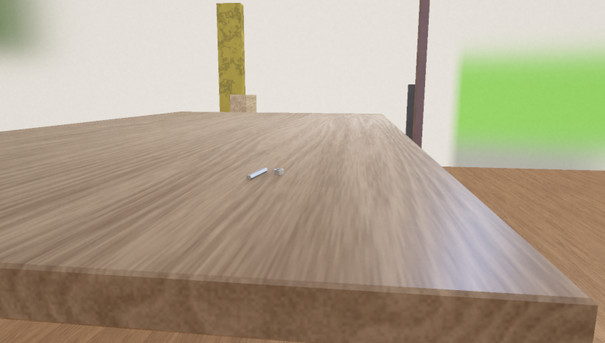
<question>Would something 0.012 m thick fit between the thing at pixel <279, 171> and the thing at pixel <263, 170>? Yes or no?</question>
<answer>No.</answer>
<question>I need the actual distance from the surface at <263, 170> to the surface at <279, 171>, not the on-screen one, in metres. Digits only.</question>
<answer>0.017</answer>
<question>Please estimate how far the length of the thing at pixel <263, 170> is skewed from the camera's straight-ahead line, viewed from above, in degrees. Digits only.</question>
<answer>16</answer>
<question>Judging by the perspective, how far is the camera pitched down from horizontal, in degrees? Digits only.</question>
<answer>11</answer>
